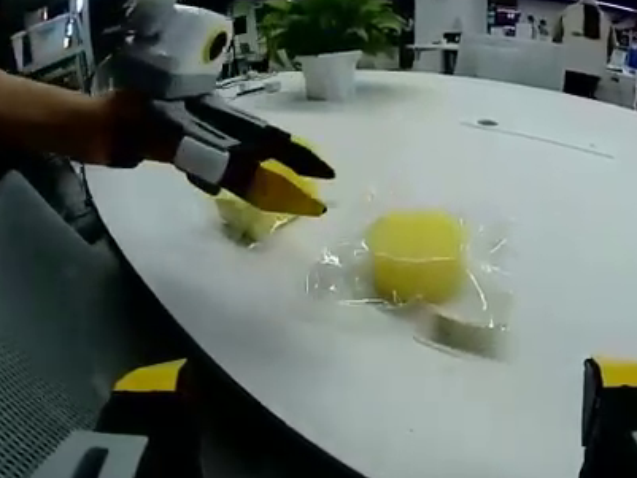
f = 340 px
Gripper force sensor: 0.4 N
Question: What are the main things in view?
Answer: Table, potted plant, clear-wrapped yellow items, gripper, chair

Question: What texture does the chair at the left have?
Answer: A fine mesh

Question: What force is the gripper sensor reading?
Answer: 0.4 N

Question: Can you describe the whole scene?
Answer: A gripper with black and yellow fingers reaches over a white table with a curved edge, where yellow items in clear wrapping are lying. A leafy plant in a white pot stands further back, and a grey chair is at the left. The background looks like an office or workspace.

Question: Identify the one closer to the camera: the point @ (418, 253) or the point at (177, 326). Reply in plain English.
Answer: Of the point @ (418, 253) and the point at (177, 326), the camera is closer to the point @ (418, 253).

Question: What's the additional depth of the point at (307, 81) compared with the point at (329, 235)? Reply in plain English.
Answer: From the camera, the point at (307, 81) is more distant than the point at (329, 235) by 50.0 cm.

